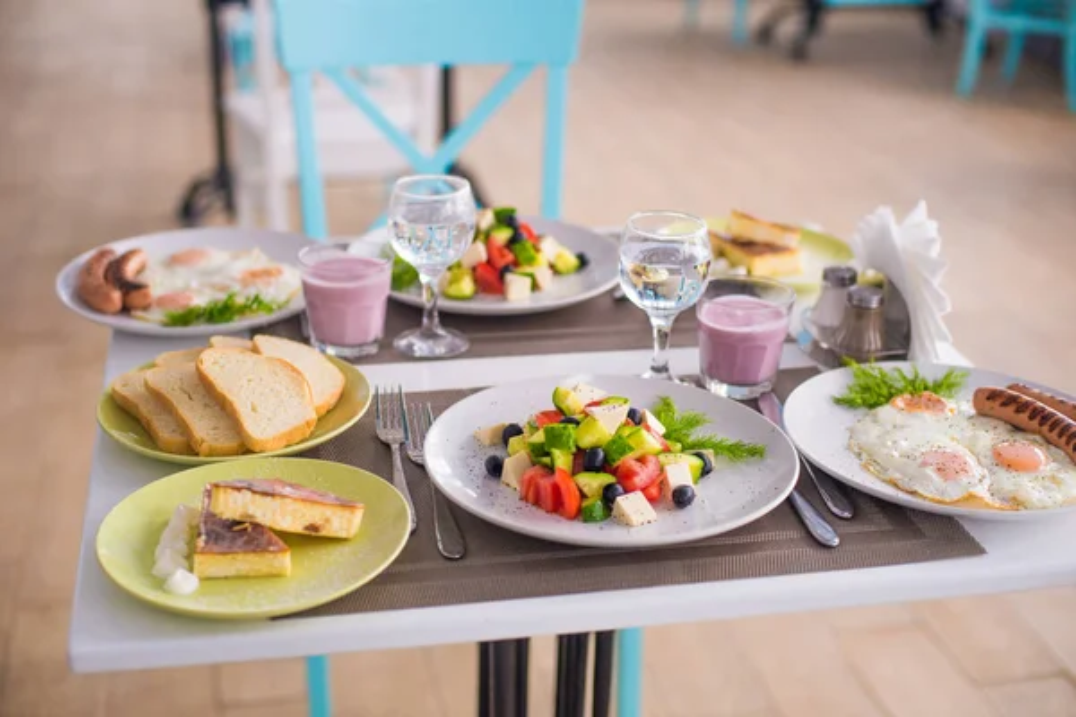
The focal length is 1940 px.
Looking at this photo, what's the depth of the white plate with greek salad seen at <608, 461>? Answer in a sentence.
I'd estimate 1.32m.
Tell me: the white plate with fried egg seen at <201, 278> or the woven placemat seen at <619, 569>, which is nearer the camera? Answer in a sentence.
The woven placemat is in front.
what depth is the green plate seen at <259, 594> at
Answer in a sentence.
It's about 1.23m away.
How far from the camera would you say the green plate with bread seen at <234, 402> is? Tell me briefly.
Approximately 1.41m.
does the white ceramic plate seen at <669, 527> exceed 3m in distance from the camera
No.
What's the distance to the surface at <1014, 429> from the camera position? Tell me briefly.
Looks like 1.42m.
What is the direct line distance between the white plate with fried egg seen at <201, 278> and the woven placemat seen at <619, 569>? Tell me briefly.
Estimated: 0.63m.
